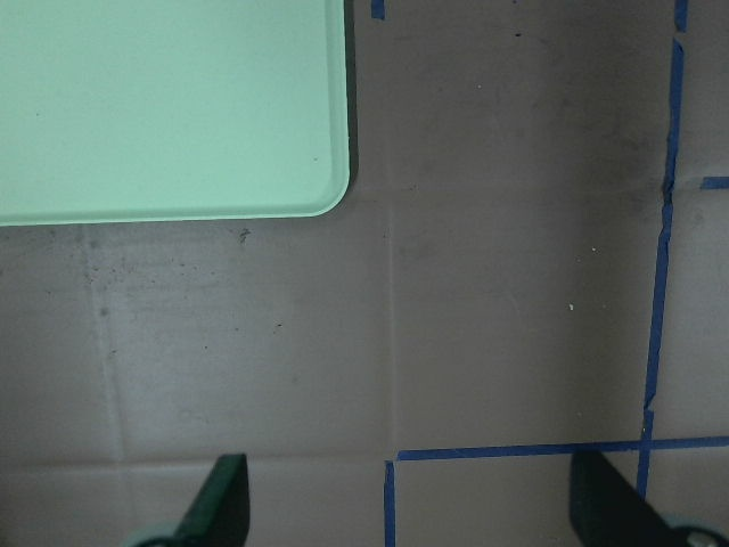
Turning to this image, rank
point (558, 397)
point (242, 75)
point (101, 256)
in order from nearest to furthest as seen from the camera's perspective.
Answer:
point (242, 75), point (101, 256), point (558, 397)

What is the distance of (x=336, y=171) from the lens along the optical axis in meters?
0.43

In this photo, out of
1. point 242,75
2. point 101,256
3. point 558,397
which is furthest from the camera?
point 558,397

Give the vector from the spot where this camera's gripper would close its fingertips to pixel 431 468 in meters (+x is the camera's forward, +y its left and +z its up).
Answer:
(0.327, -0.044, -0.124)

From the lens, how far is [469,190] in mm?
435

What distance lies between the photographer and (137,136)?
417 mm

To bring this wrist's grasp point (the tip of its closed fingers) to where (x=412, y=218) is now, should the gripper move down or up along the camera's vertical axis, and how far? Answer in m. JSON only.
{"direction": "up", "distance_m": 0.103}

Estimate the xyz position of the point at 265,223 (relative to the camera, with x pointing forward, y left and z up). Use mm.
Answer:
(436, 87, 38)

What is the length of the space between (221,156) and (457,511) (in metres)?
0.38

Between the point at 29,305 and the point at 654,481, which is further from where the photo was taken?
the point at 654,481

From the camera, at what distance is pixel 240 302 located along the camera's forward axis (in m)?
0.45

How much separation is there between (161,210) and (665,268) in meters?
0.43

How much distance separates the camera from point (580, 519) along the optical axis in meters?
0.14

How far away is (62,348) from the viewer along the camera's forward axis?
45.3 cm

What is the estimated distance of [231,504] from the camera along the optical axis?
0.418ft

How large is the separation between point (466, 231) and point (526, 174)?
0.07 metres

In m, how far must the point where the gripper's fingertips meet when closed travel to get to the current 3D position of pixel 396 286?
0.29

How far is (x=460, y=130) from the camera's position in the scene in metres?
0.42

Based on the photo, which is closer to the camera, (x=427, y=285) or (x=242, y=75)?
(x=242, y=75)

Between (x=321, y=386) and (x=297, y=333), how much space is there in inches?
2.12

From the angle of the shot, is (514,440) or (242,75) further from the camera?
(514,440)

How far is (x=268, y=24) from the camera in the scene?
404 millimetres

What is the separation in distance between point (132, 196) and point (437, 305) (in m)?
0.27

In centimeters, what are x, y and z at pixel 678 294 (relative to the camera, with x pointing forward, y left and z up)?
(45.9, -26.8, -2.2)

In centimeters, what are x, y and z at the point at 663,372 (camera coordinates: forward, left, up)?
(47.4, -26.3, -9.2)

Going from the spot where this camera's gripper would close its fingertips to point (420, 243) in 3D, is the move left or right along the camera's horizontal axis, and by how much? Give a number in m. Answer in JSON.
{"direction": "right", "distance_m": 0.031}

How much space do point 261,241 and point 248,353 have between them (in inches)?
3.96
